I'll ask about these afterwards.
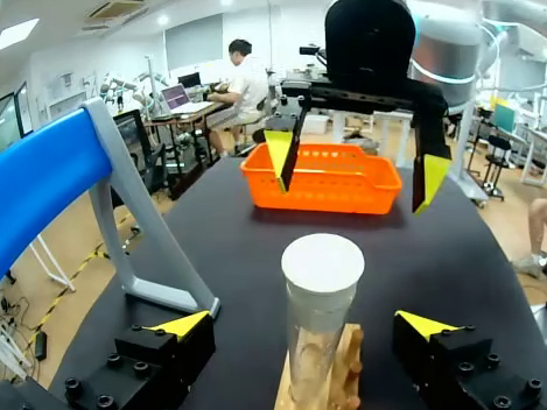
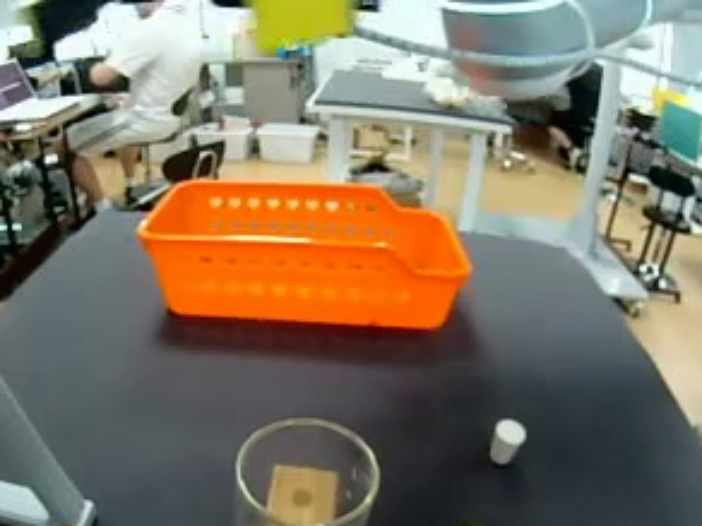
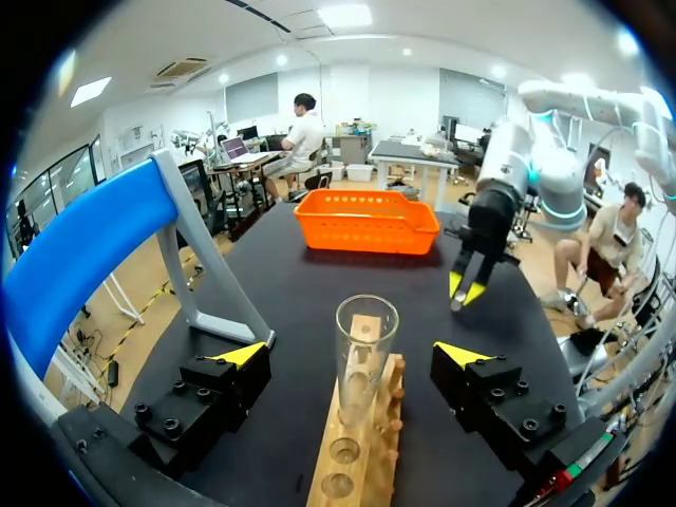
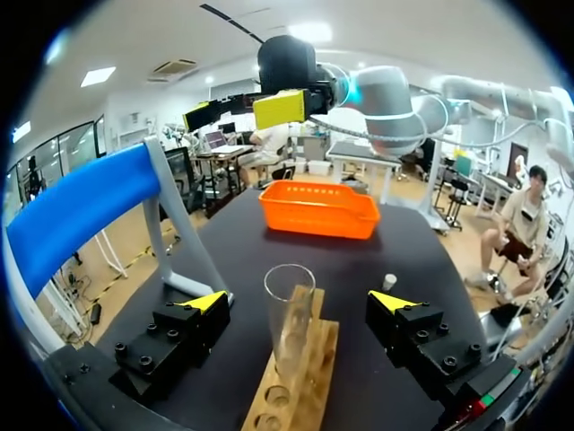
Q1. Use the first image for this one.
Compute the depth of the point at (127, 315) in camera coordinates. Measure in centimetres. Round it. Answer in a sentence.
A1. The camera's distance to the point at (127, 315) comes out to 29 centimetres.

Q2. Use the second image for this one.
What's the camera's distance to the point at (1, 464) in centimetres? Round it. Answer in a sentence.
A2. Along the camera's viewing axis, the point at (1, 464) is 27 centimetres out.

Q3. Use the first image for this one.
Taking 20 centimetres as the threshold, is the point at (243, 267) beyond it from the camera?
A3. yes

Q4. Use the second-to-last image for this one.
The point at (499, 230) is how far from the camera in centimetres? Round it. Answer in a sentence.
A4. The distance between the lens and the point at (499, 230) is 26 centimetres.

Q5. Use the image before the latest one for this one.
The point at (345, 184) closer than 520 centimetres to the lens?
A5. yes

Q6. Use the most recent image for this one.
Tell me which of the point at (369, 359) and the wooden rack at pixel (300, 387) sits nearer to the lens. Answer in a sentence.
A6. When the point at (369, 359) and the wooden rack at pixel (300, 387) are compared by distance to the camera, the closer is the wooden rack at pixel (300, 387).

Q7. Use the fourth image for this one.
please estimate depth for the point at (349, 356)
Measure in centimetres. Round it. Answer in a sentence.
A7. The point at (349, 356) appears at a camera distance of 21 centimetres.

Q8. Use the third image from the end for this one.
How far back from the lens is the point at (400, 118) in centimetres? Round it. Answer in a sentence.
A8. The distance between the lens and the point at (400, 118) is 166 centimetres.

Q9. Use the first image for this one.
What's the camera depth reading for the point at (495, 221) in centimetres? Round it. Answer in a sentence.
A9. The photo places the point at (495, 221) at a depth of 150 centimetres.

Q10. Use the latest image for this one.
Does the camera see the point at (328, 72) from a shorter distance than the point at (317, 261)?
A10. yes

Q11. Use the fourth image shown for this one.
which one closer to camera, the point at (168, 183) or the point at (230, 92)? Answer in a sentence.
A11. Of the two, the point at (168, 183) and the point at (230, 92), the one nearest the camera is the point at (168, 183).

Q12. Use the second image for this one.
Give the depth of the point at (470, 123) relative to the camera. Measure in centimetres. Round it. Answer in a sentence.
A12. Measured from the camera, the point at (470, 123) is 166 centimetres away.

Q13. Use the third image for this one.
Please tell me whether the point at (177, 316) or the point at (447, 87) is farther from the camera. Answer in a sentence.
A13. Given the point at (177, 316) and the point at (447, 87), the farther one from the lens is the point at (447, 87).

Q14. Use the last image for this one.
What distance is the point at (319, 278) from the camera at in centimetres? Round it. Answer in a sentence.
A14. The point at (319, 278) lies at roughly 35 centimetres from the camera.

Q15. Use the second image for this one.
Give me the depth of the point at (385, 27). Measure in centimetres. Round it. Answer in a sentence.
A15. The point at (385, 27) sits 479 centimetres from the camera.

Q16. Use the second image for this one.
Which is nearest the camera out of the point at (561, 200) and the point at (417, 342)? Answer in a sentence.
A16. Between the point at (561, 200) and the point at (417, 342), the lens is nearest to the point at (417, 342).

